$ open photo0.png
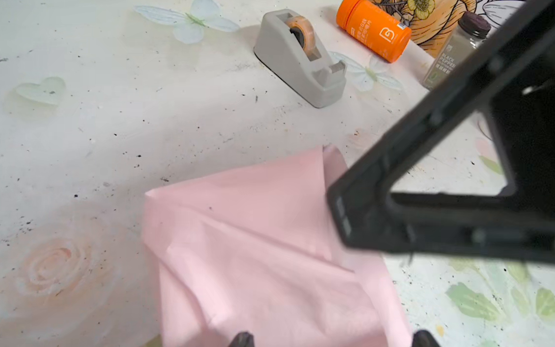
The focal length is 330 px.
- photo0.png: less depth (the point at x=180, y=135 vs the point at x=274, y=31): the point at x=180, y=135
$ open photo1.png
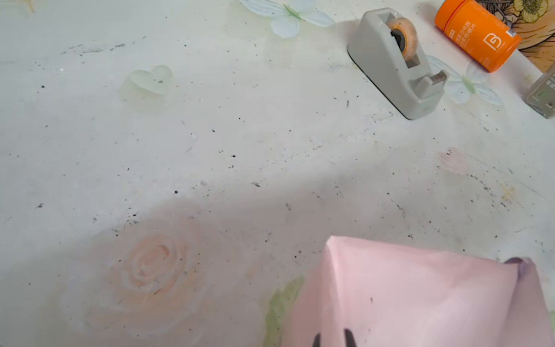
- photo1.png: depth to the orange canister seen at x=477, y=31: 39 cm
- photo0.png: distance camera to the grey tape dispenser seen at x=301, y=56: 38 cm
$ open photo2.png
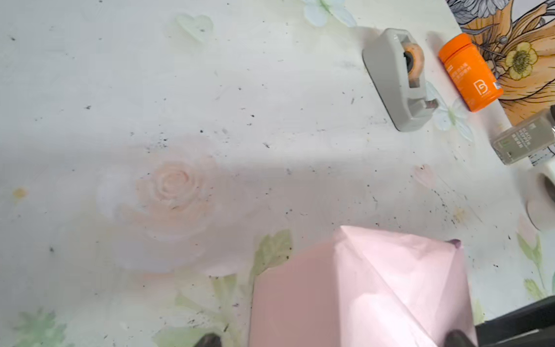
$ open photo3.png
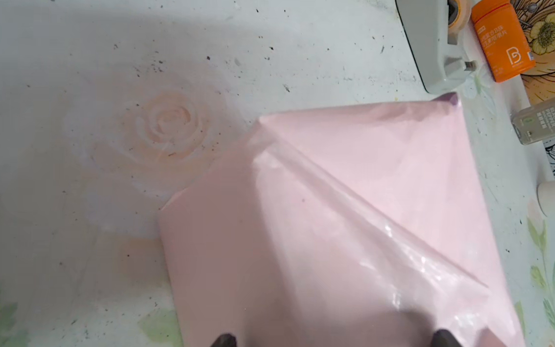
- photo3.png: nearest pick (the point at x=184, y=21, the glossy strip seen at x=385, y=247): the glossy strip seen at x=385, y=247
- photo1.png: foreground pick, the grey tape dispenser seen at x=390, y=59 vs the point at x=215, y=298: the point at x=215, y=298
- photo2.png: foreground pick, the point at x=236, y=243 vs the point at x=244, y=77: the point at x=236, y=243
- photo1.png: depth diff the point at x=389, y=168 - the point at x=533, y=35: -19 cm
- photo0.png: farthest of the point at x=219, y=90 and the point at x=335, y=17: the point at x=335, y=17
